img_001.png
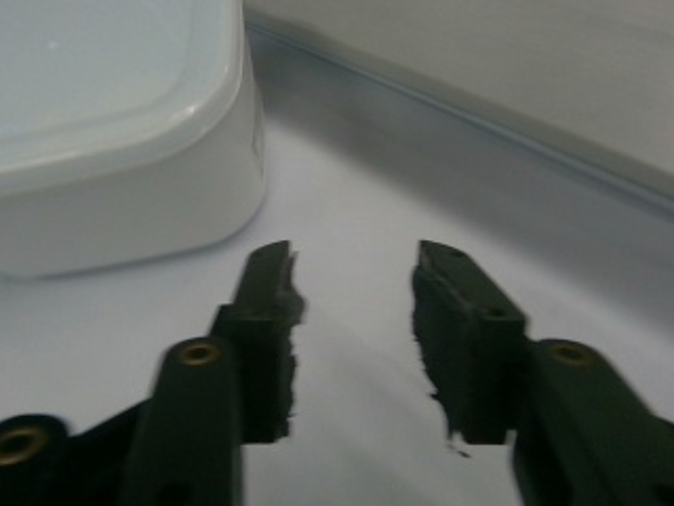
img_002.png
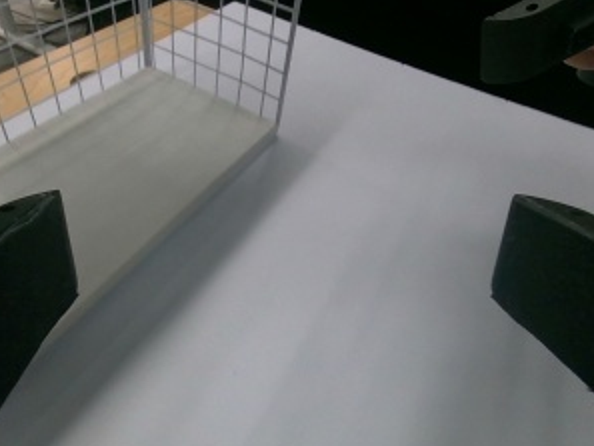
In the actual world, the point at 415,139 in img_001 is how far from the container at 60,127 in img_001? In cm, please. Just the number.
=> 13.2
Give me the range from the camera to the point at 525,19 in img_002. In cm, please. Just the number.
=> 12.3
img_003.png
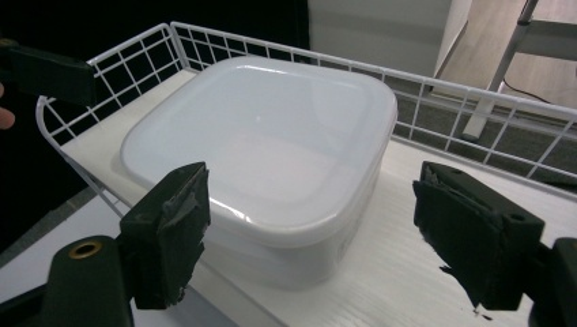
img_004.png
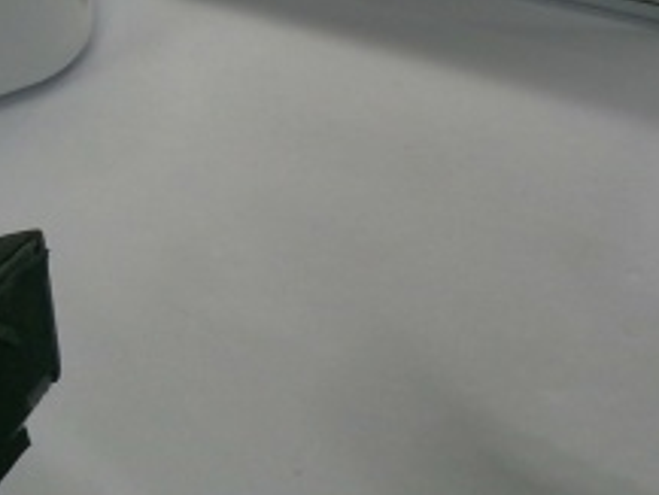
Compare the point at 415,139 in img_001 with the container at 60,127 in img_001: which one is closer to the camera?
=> container at 60,127 in img_001
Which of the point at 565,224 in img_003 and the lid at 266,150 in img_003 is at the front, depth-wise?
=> lid at 266,150 in img_003
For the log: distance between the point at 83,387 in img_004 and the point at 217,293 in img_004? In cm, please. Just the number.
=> 3.8
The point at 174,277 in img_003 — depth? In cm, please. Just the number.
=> 6.9
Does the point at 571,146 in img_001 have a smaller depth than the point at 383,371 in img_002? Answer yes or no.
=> yes
